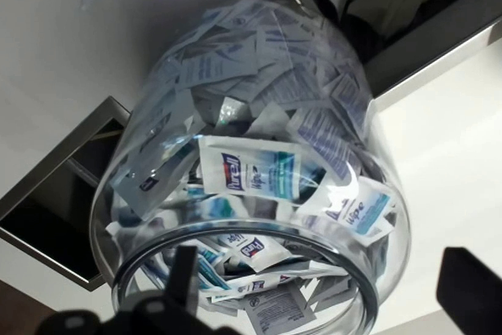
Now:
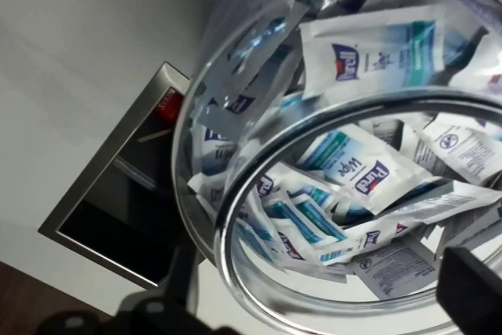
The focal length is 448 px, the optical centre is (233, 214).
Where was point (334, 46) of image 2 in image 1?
[222, 154]
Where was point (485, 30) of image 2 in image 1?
[328, 168]
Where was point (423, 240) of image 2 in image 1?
[302, 288]
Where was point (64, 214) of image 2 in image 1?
[4, 210]
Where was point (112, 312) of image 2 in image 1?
[44, 301]
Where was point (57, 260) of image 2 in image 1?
out of view
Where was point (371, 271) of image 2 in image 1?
[257, 309]
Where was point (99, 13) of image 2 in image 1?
[53, 47]
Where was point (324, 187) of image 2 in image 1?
[215, 249]
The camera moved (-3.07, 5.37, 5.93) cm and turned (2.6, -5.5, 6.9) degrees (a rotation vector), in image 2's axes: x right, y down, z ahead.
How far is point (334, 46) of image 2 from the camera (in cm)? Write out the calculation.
In image 1: (222, 154)
Lens distortion: small
With the camera's turn undone = (222, 154) rotated by (-2.6, 5.5, -6.9) degrees = (259, 174)
Disparity in y = 174 - 46 = 128 px
Pixels from centre = 174 - 214 = -40 px
Depth = (focal length * move down - pixels from centre * move ahead) / disparity = (448 * 5.37 - (-40) * 5.93) / 128 = (2405.76 - (-237.2)) / 128 = 2642.96 / 128 = 20.6 cm
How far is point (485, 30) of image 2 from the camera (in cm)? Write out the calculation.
In image 1: (328, 168)
Lens distortion: small
With the camera's turn undone = (328, 168) rotated by (-2.6, 5.5, -6.9) degrees = (368, 174)
Disparity in y = 174 - 30 = 144 px
Pixels from centre = 174 - 214 = -40 px
Depth = (focal length * move down - pixels from centre * move ahead) / disparity = (448 * 5.37 - (-40) * 5.93) / 144 = (2405.76 - (-237.2)) / 144 = 2642.96 / 144 = 18.4 cm
